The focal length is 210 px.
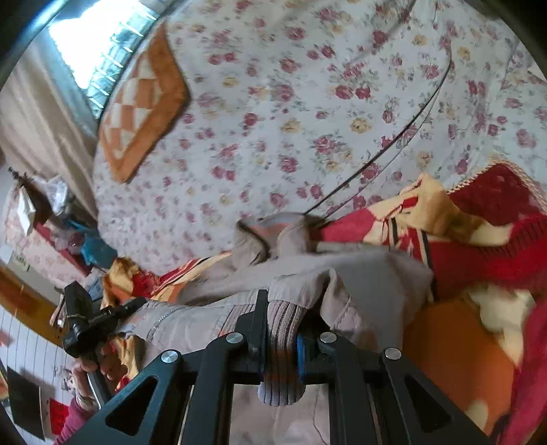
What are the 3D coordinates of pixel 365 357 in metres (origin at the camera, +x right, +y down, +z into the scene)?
(0.036, 0.046, 0.070)

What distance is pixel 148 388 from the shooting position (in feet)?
0.162

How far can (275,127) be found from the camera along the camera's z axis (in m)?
0.288

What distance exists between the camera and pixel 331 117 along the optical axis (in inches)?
9.67

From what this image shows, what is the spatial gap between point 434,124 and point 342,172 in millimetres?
151

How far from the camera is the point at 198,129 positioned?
0.340 meters

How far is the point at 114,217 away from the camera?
66.0 cm

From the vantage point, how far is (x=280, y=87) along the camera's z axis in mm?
260

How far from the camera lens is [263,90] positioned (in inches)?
10.68

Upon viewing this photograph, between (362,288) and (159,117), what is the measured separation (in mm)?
450

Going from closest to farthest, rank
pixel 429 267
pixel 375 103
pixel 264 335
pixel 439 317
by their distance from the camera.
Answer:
pixel 264 335
pixel 439 317
pixel 429 267
pixel 375 103

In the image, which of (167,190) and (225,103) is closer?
(225,103)

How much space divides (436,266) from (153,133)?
1.741 ft

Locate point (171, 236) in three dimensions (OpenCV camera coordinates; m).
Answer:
(-0.270, -0.015, 0.501)

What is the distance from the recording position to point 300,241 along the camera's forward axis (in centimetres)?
27.3

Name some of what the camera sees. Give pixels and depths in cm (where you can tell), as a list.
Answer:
- whole checked orange cushion (140, 106): 31.8 cm
- thin dark cord (389, 145)
- bright window (92, 51)

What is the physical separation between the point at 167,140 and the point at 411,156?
0.450 meters

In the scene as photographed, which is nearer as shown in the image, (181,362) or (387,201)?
(181,362)
